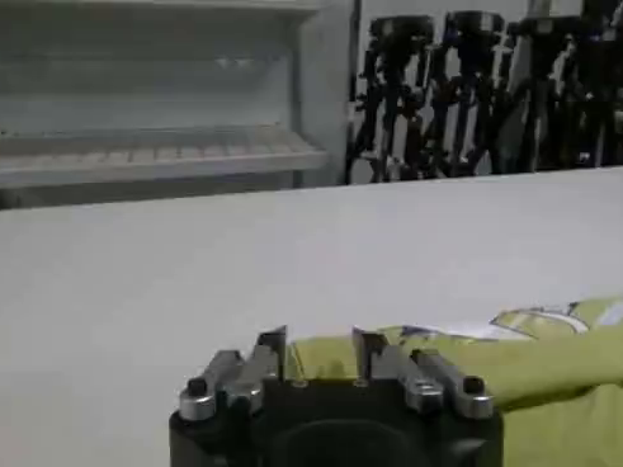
Tell me the distance from the viewpoint to the spot at pixel [260, 184]. Use mm. No need to be exact. Spell it out.
one thousand four hundred thirty-five millimetres

Camera-to-spot at pixel [297, 204] range in mm? No need to be exact. Spell it out.
five hundred sixty-four millimetres

Would you say the spot at pixel [222, 142] is behind the spot at pixel [320, 240], depth-wise, from the camera's view?
yes

distance the spot at pixel [297, 204] and the spot at pixel [320, 240]
Use mm. No need to be exact. Spell it out.
one hundred fourteen millimetres

Could you estimate how much farther the spot at pixel [28, 41] is from the camera than the spot at pixel [237, 269] in mm? No need to be exact. Spell it out.
seven hundred seven millimetres

Tell me how far into the scene the spot at pixel [236, 160] sits, measured from the camera. Use mm. No need to be exact. Spell it out.
one thousand millimetres

need distance the spot at pixel [28, 41] to the spot at pixel [222, 142]
Use mm. No need to be exact. Spell it out.
five hundred eighty-nine millimetres

